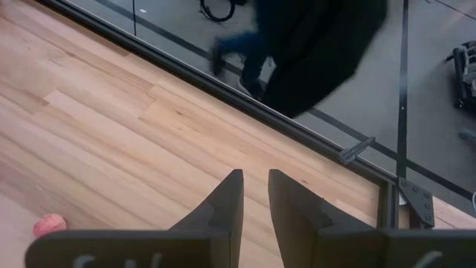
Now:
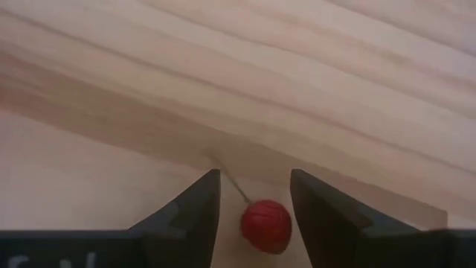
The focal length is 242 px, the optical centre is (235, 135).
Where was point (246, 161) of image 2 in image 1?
out of view
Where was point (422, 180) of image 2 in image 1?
out of view
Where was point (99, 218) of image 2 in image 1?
out of view
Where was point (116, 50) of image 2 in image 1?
[129, 209]
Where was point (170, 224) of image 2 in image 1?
on the gripper
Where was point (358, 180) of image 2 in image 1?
out of view
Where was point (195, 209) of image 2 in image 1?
on the gripper
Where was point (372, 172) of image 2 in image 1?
out of view
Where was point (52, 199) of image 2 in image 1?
out of view
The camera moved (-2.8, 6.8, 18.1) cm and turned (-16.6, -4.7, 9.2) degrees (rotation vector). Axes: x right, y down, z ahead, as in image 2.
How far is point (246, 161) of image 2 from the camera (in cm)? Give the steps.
Match in image 1: out of view, so can't triangulate
Estimated depth ≈ 12.5 cm
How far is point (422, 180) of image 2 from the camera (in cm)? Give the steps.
Match in image 1: out of view, so can't triangulate
Estimated depth ≈ 13.2 cm
